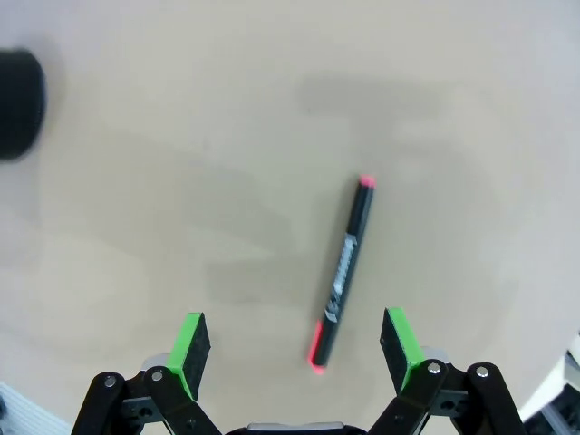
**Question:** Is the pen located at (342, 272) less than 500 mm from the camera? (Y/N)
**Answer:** Y.

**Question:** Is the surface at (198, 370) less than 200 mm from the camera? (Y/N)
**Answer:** Y.

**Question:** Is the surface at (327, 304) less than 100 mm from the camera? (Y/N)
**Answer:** N.

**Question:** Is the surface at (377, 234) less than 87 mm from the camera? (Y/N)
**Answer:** N.

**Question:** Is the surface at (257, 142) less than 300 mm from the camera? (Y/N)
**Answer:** Y.

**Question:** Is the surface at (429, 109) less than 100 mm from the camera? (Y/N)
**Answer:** N.

